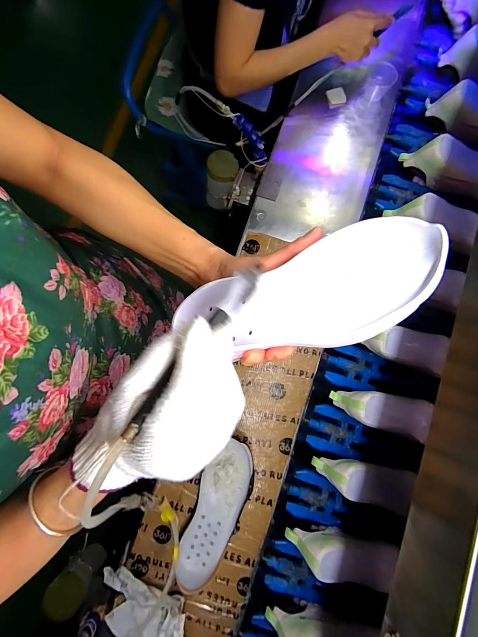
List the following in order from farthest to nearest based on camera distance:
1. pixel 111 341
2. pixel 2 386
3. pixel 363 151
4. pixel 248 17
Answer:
pixel 363 151, pixel 248 17, pixel 111 341, pixel 2 386

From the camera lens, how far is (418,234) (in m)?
0.20

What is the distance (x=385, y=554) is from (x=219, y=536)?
0.31 m

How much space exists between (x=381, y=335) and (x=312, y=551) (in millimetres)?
396

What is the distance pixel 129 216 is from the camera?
0.31m

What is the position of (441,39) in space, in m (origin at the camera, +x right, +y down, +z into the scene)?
(0.465, -0.643, 0.679)

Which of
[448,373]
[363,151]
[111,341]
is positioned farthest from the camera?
[363,151]

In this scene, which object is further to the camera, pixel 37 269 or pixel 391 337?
pixel 391 337

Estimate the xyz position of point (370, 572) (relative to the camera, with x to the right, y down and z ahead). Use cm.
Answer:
(23.4, 45.4, 52.7)

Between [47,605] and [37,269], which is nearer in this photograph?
[37,269]

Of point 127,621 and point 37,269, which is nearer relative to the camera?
point 37,269

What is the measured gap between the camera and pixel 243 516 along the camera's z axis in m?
0.57

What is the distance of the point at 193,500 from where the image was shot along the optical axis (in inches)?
21.96

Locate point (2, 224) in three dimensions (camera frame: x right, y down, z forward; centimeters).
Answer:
(-14.0, -5.5, 17.5)

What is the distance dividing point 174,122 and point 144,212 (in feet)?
2.57

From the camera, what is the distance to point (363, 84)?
654mm

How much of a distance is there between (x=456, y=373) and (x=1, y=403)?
710mm

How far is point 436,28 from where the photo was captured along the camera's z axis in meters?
0.69

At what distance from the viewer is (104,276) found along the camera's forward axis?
0.39m

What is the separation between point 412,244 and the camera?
210 millimetres

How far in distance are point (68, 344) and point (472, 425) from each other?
682mm

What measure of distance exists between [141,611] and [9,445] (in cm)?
53.5

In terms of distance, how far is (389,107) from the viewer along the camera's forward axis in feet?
2.12
